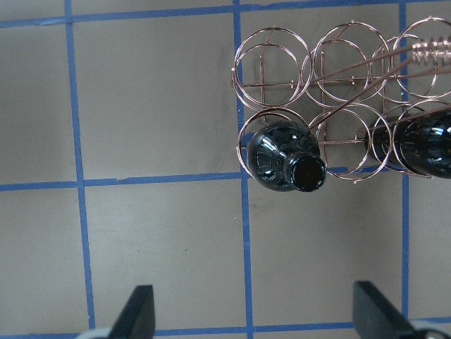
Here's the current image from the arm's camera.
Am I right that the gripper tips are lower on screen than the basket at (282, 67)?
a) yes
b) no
a)
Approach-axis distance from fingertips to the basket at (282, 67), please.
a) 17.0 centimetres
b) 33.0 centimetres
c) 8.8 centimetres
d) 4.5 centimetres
b)
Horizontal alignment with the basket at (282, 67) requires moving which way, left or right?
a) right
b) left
a)
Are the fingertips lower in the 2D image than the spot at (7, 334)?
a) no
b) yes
a)
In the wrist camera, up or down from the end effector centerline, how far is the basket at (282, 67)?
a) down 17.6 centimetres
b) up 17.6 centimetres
b)
